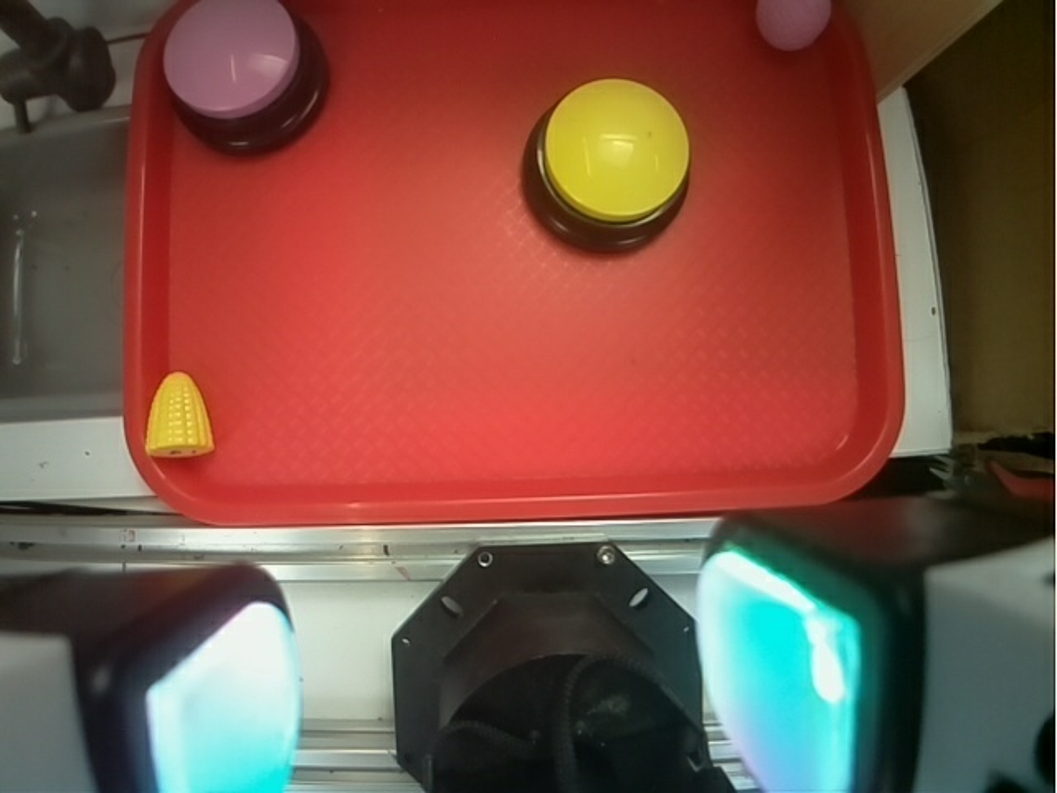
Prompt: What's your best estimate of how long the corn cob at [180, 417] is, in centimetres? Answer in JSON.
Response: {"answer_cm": 4.9}

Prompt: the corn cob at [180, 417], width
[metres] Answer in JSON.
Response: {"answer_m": 0.032}

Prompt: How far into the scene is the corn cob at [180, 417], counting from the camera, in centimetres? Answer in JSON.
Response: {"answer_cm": 29.7}

